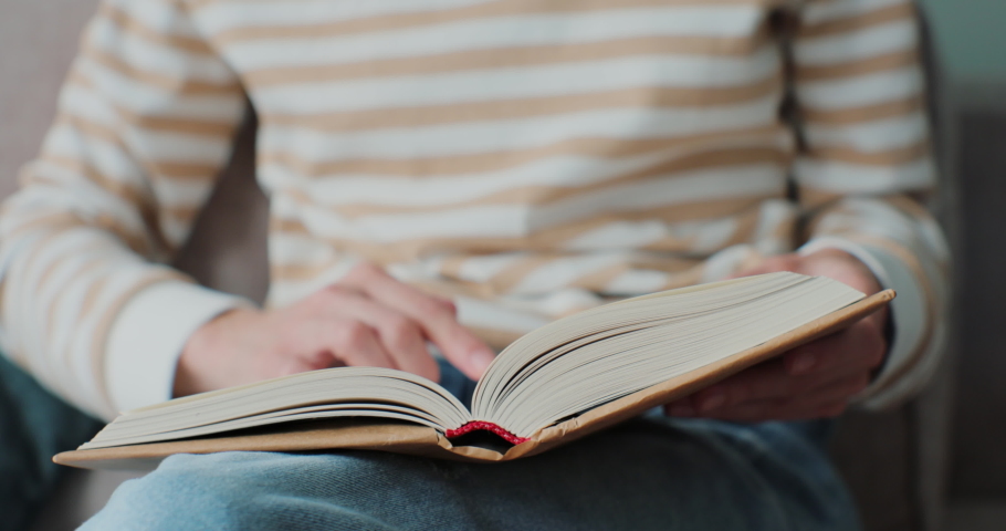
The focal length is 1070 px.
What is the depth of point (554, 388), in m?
0.367
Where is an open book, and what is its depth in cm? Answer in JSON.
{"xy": [512, 385], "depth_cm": 36.9}
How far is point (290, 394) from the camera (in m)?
0.356
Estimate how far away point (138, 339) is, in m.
0.515
